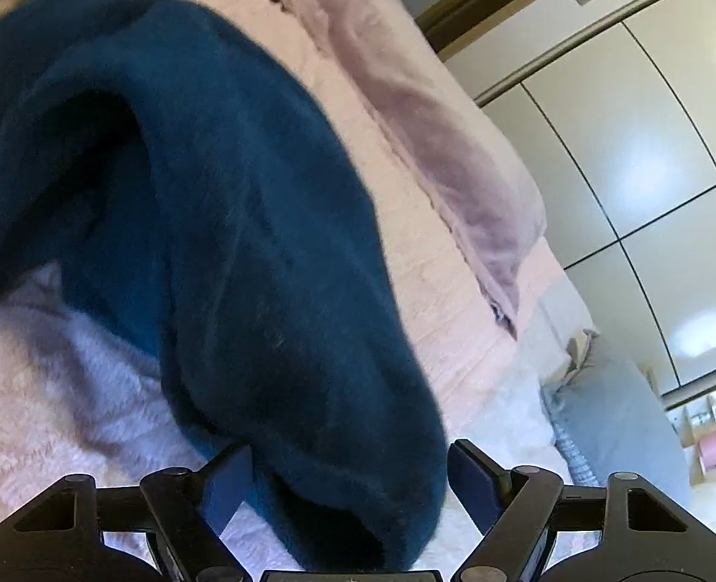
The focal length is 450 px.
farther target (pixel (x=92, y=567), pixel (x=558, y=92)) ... pixel (x=558, y=92)
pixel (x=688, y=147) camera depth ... 1.53 m
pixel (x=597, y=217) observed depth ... 1.85 m
